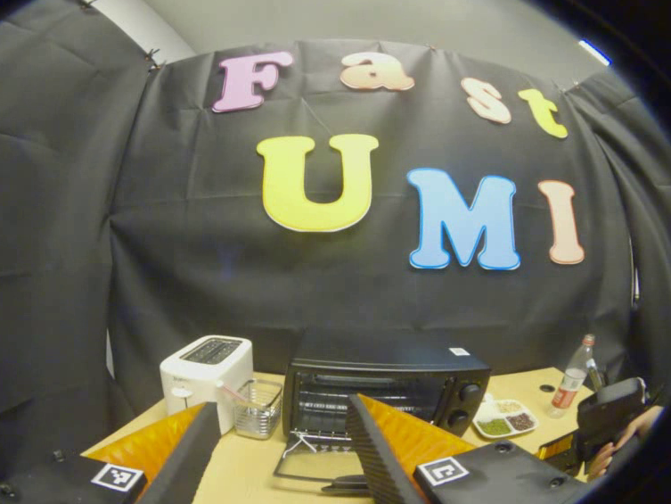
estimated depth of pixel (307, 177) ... 80.4 cm.
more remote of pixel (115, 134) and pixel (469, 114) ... Pixel (469, 114).
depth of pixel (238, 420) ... 42.9 cm.
